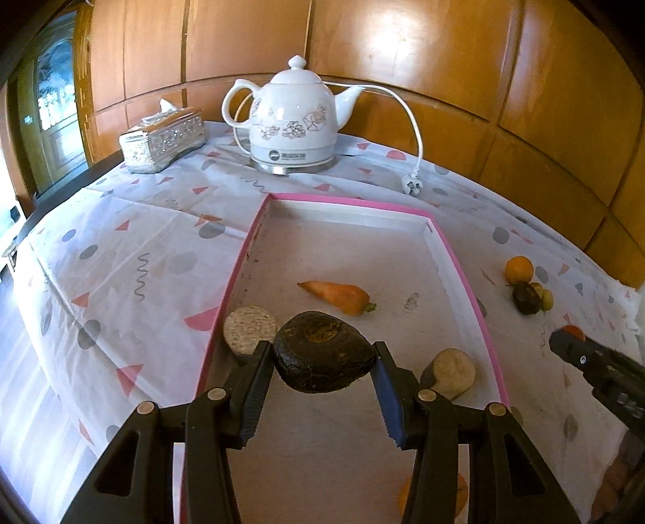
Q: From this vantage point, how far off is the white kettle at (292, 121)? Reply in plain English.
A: Judging by eye, the white kettle at (292, 121) is 29.6 cm from the camera.
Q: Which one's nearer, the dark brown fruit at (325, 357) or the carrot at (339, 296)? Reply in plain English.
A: Measured from the camera, the closer of the dark brown fruit at (325, 357) and the carrot at (339, 296) is the dark brown fruit.
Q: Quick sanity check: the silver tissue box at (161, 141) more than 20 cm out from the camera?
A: Yes.
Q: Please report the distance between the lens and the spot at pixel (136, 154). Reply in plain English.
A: From the lens, the spot at pixel (136, 154) is about 33.2 cm away.
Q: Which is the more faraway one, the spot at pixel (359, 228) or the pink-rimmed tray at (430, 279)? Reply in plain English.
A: Of the two, the spot at pixel (359, 228) and the pink-rimmed tray at (430, 279), the farther is the spot at pixel (359, 228).
